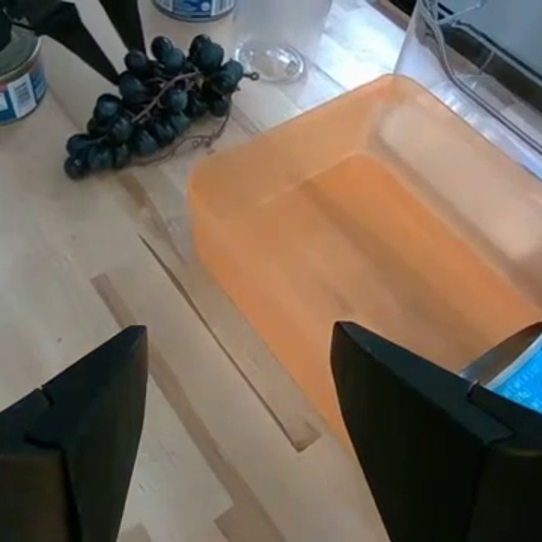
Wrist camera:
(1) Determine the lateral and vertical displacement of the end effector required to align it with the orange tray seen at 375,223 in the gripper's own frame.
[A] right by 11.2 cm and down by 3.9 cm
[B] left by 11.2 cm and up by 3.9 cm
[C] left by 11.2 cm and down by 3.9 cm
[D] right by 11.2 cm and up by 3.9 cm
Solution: [A]
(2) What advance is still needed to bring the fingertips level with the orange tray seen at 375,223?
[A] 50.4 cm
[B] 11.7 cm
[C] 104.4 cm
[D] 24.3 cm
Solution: [D]
